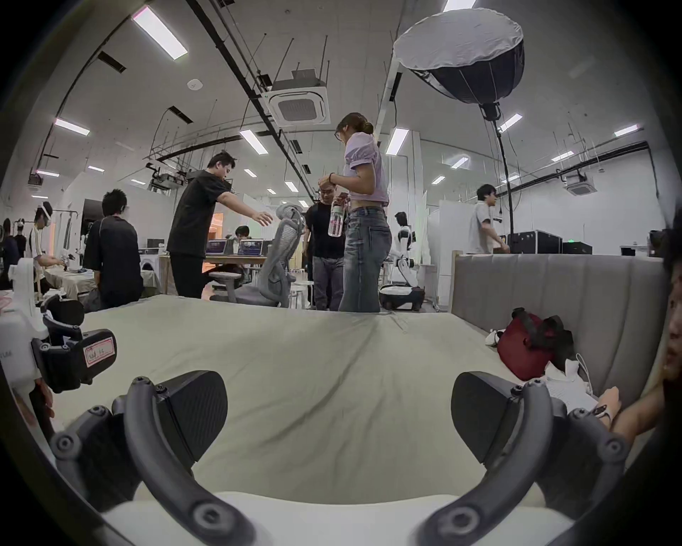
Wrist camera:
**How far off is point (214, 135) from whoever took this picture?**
around 4.23 metres

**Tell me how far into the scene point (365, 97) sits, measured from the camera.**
around 3.65 metres

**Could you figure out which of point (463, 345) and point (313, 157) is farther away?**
point (313, 157)

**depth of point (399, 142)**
around 3.77 metres

